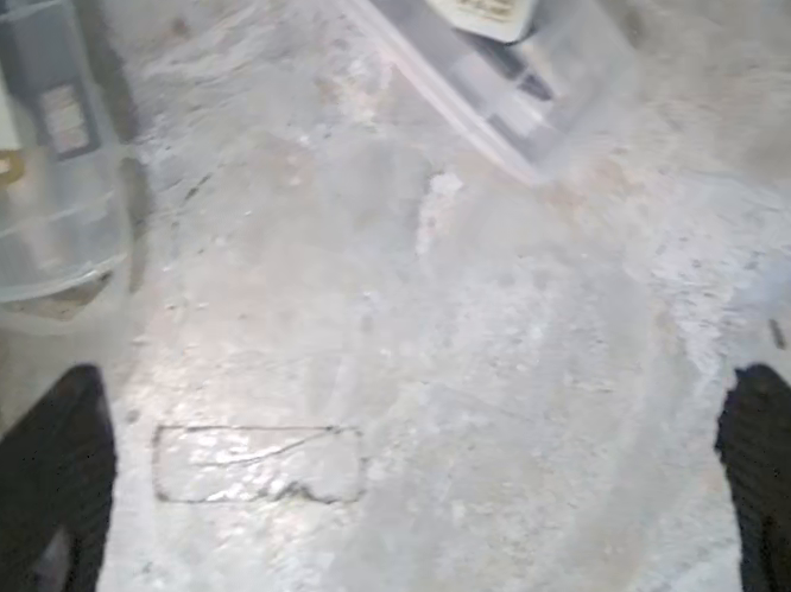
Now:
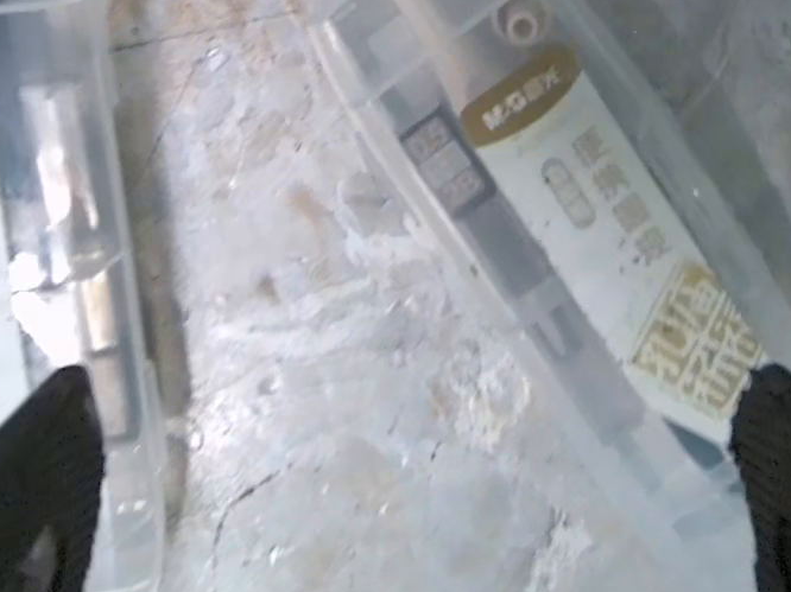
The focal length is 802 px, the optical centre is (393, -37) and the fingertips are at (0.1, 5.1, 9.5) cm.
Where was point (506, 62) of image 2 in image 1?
out of view
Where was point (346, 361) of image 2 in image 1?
[248, 73]
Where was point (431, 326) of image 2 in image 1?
[307, 33]
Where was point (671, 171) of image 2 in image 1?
out of view
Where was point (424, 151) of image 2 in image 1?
out of view
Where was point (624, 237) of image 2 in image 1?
out of view
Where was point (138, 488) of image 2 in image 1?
[102, 187]
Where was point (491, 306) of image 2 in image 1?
out of view
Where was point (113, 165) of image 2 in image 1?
out of view
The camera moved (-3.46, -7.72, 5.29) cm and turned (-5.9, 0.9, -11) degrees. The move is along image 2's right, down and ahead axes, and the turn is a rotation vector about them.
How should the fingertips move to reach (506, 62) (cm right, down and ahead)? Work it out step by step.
Same point in image 1: out of view, so can't triangulate
Estimated depth ≈ 13.9 cm
Right of the camera = (x - centre x) · depth / focal length = (506 - 393) · 13.9 / 802 = 2.0 cm
Down from the camera = (y - centre y) · depth / focal length = (62 - (-37)) · 13.9 / 802 = 1.7 cm
Offset = (right, down, depth) - fingertips = (2.0, 1.7, 13.9) - (0.1, 5.1, 9.5) = (1.9, -3.4, 4.4) cm
Between the fingers? no
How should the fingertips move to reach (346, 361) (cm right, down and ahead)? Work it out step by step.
Same point in image 1: (248, 73)
Lens distortion: small
Corrected for the turn = (248, 73) rotated by (5.9, -0.9, 11) degrees = (226, -40)
Parallax in y = -40 - 361 = -401 px
Pixels from centre = -40 - (-37) = -3 px
Depth = (focal length · move down - pixels from centre · move ahead) / parallax = (802 · (-7.72) - (-3) · 5.29) / (-401) = (-6191.44 - (-15.87)) / (-401) = -6175.57 / (-401) = 15.4 cm
Right of the camera ≈ -0.9 cm
Down from the camera ≈ 7.2 cm
Offset = (right, down, depth) - fingertips = (-0.9, 7.2, 15.4) - (0.1, 5.1, 9.5) = (-1.0, 2.1, 5.9) cm
Between the fingers? no
